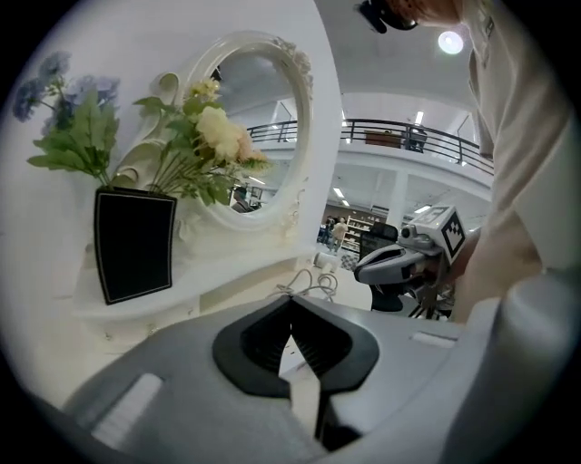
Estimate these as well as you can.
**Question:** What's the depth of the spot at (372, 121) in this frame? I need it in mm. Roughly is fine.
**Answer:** 2354 mm

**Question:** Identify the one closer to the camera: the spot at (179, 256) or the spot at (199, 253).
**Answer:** The spot at (179, 256)

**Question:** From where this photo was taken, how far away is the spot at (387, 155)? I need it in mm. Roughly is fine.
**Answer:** 2498 mm

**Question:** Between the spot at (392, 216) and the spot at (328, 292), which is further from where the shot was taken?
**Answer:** The spot at (392, 216)

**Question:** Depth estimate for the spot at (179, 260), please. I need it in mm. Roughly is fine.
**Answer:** 215 mm

